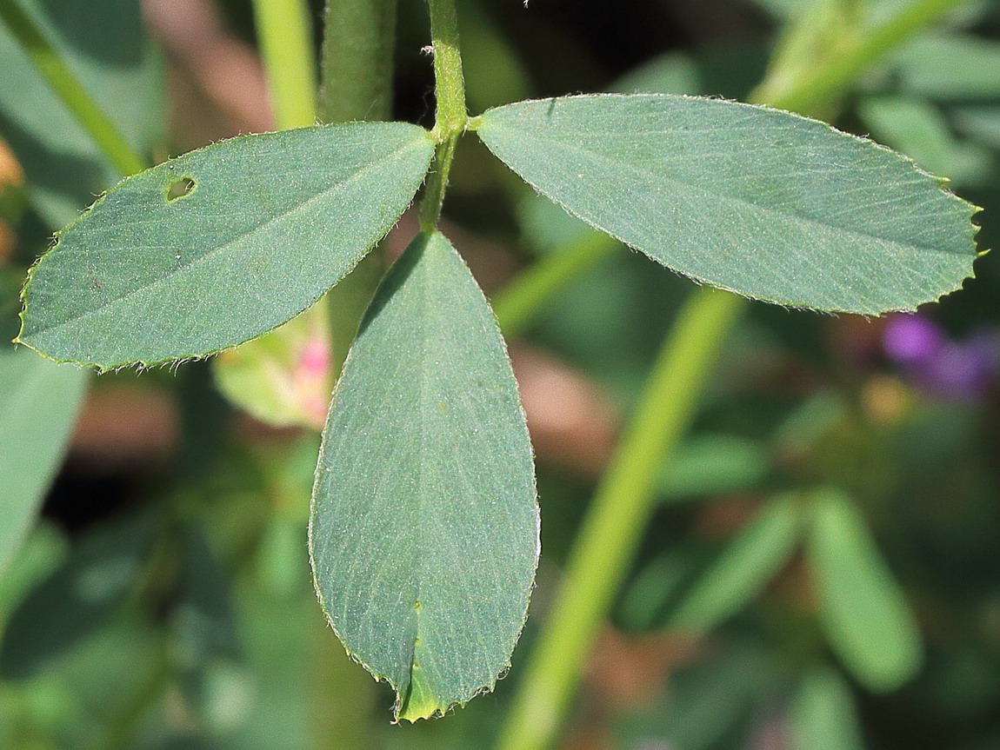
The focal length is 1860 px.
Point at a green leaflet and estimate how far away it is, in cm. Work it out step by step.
Position in the image: (746, 198)
Edge pixels: (478, 122), (970, 258)
Size in pixels = sqrt((970 - 478)^2 + (258 - 122)^2) = 510 px
Physical size ≈ 2.4 cm
Depth = focal length * physical size / size in pixels = 1860 * 2.4 / 510 = 8.8 cm
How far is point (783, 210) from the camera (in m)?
0.088
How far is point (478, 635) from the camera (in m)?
0.086
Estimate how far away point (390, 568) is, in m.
0.087
